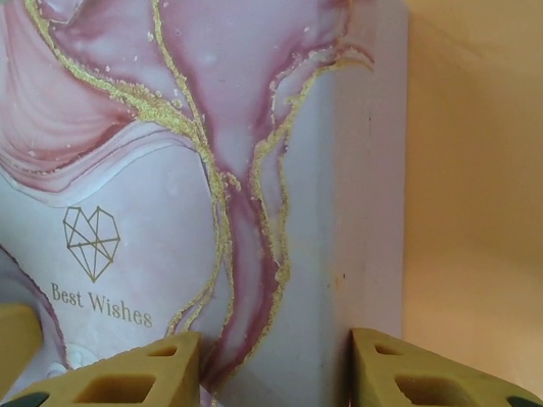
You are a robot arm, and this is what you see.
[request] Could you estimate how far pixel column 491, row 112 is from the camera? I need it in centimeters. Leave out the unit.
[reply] 11.5
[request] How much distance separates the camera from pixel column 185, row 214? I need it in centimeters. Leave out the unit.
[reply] 8.8
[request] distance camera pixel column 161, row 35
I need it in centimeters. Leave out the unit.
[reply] 8.4
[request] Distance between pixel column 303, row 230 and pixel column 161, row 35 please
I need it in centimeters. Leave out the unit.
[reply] 5.0
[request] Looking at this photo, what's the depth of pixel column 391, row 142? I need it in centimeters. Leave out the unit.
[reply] 11.5
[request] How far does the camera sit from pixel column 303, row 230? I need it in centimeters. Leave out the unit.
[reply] 7.3
